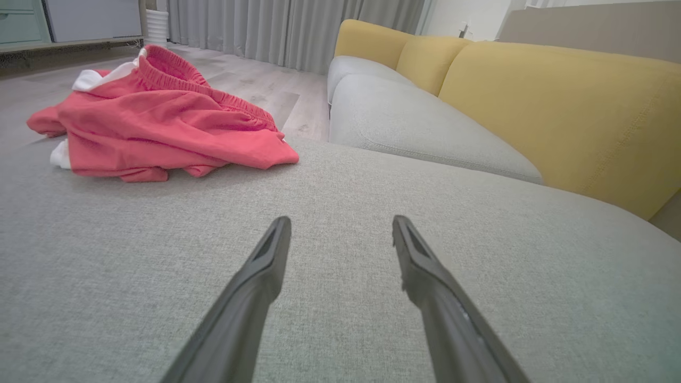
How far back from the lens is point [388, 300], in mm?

Close to 188 millimetres.

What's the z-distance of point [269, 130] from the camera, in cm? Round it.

That's 31 centimetres.

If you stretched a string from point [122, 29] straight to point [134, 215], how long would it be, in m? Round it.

I get 2.76 metres.

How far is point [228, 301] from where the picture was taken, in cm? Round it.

It's roughly 7 centimetres from the lens.

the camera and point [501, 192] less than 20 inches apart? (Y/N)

Y

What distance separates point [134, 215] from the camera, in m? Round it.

Estimated at 0.20 metres.

